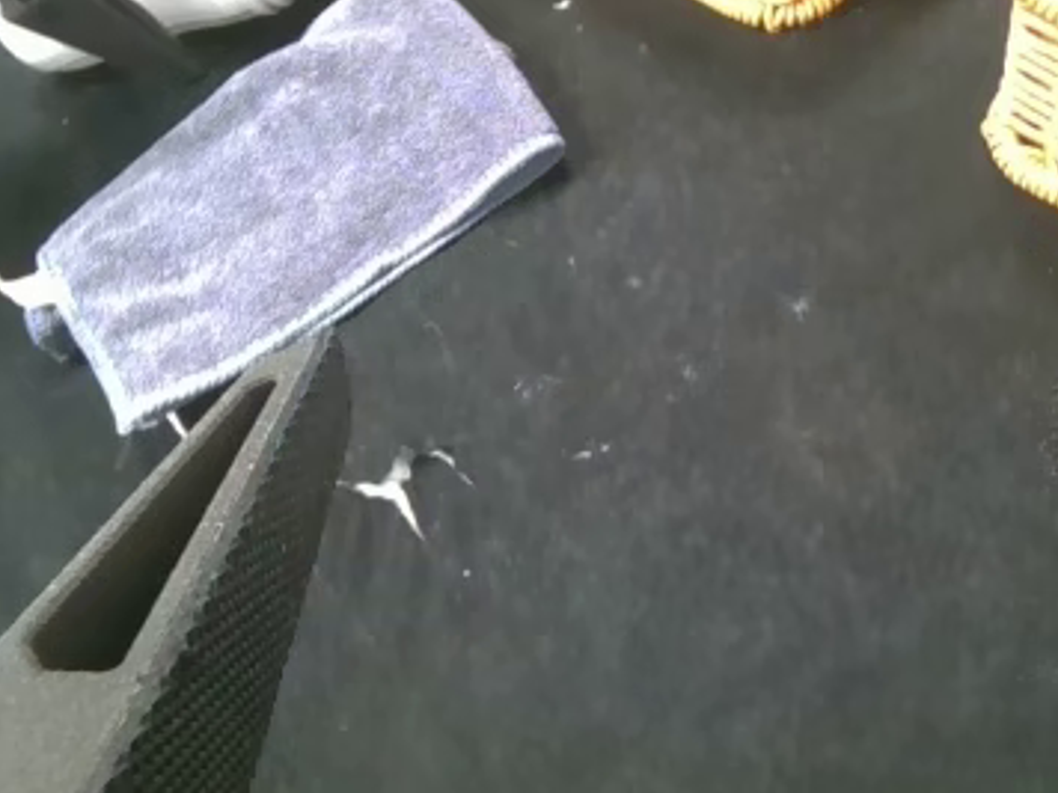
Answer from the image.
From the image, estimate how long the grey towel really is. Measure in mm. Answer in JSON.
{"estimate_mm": 169}
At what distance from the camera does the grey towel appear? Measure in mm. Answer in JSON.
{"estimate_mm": 321}
